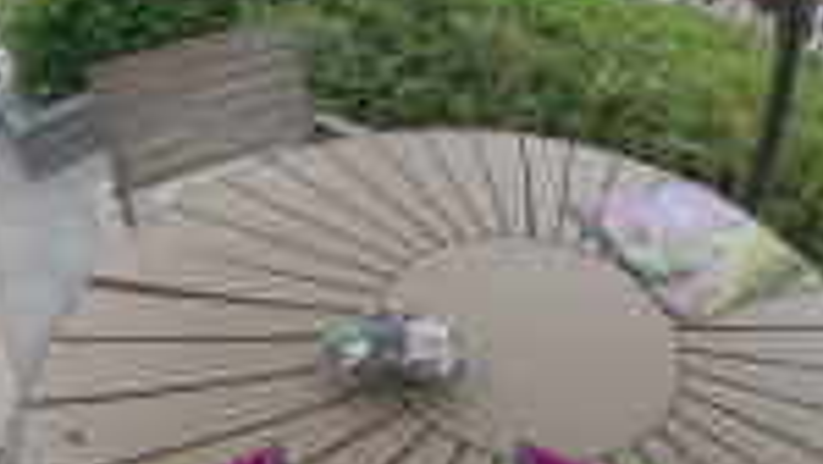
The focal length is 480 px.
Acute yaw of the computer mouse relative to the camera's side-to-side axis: 1 degree
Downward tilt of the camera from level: 32 degrees
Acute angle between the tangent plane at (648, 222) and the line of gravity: 90 degrees
